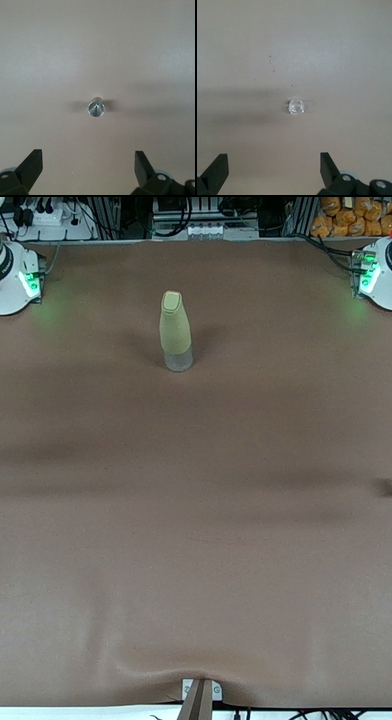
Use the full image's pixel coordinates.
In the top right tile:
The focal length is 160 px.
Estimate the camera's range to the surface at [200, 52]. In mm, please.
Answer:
518 millimeters
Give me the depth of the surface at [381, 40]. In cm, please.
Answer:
54.8 centimeters
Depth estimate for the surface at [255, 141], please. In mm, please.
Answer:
583 millimeters
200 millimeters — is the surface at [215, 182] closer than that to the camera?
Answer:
yep
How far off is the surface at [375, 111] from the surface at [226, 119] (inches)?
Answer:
21.5 inches
